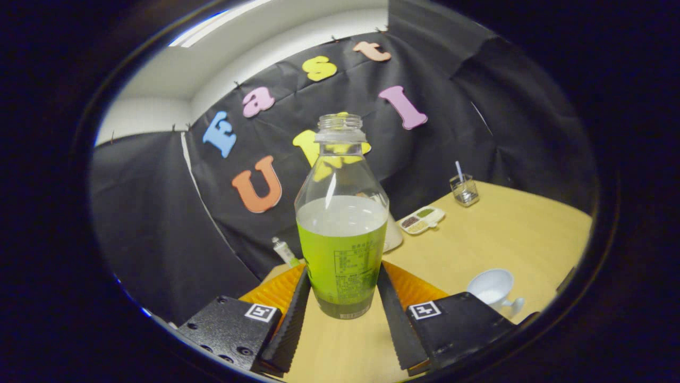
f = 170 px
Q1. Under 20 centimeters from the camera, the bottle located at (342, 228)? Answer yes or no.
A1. Yes

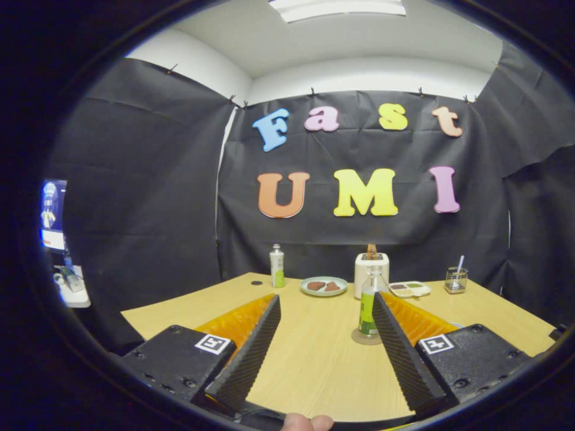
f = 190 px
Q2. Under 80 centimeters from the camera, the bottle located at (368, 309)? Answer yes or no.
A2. Yes

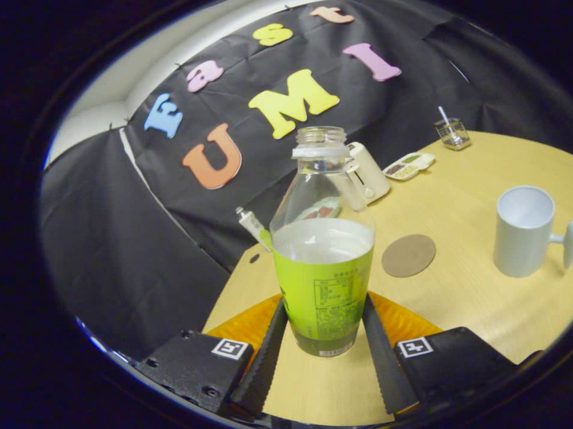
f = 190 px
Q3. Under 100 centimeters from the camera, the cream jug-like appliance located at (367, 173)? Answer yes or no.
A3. Yes

